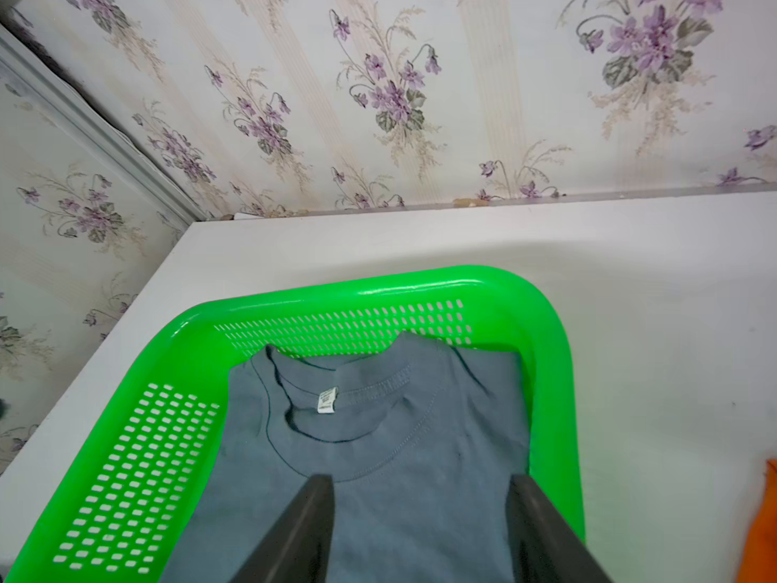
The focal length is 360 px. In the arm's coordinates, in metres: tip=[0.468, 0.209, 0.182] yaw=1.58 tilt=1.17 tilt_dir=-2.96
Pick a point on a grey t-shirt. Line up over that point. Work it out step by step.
Grey t-shirt: at (421, 443)
Going straight down, the gripper lands at: (523, 553)
Gap right in the picture ≈ -0.055 m
Gap up in the picture ≈ 0.060 m
Picture right, in the arm's axes = (cos(yaw), sin(yaw)) = (cos(1.58), sin(1.58)) = (-0.009, 1.000)
Picture up, in the arm's axes = (-sin(yaw), cos(yaw)) = (-1.000, -0.009)
Move = gap right × picture right + gap up × picture up = -0.055 × (-0.009, 1.000) + 0.060 × (-1.000, -0.009) = (-0.060, -0.056) m
Goal = tip + move = (0.468, 0.209) + (-0.060, -0.056) = (0.408, 0.153) m
Length of the move = √((-0.060)² + (-0.056)²) = 0.082 m
Already lined up (within 0.02 m)? 0.082 ≥ 0.02, so no
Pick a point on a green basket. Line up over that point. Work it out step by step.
Green basket: at (118, 512)
Going straight down, the gripper lands at: (523, 553)
Gap right in the picture ≈ -0.307 m
Gap up in the picture ≈ 0.027 m
Picture right, in the arm's axes = (cos(yaw), sin(yaw)) = (cos(1.58), sin(1.58)) = (-0.009, 1.000)
Picture up, in the arm's axes = (-sin(yaw), cos(yaw)) = (-1.000, -0.009)
Move = gap right × picture right + gap up × picture up = -0.307 × (-0.009, 1.000) + 0.027 × (-1.000, -0.009) = (-0.024, -0.307) m
Goal = tip + move = (0.468, 0.209) + (-0.024, -0.307) = (0.444, -0.098) m
Length of the move = √((-0.024)² + (-0.307)²) = 0.308 m
Already lined up (within 0.02 m)? 0.308 ≥ 0.02, so no
